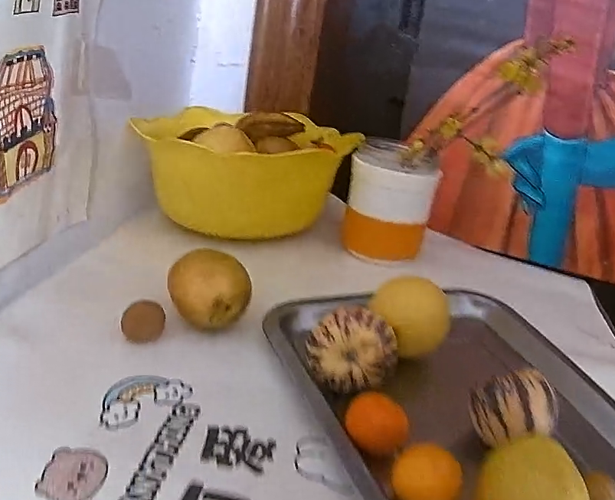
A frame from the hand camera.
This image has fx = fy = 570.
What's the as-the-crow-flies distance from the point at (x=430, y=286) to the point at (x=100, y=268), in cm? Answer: Somewhere around 25.7 cm.
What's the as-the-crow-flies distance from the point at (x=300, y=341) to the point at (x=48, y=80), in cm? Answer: Somewhere around 26.2 cm.
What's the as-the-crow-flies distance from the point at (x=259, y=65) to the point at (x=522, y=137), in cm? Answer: Somewhere around 41.5 cm.
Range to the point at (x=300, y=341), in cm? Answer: Maybe 37.1 cm.
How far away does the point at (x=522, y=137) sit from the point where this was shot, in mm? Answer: It's roughly 799 mm from the lens.
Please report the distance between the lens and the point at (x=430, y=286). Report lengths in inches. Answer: The depth is 14.0 in.
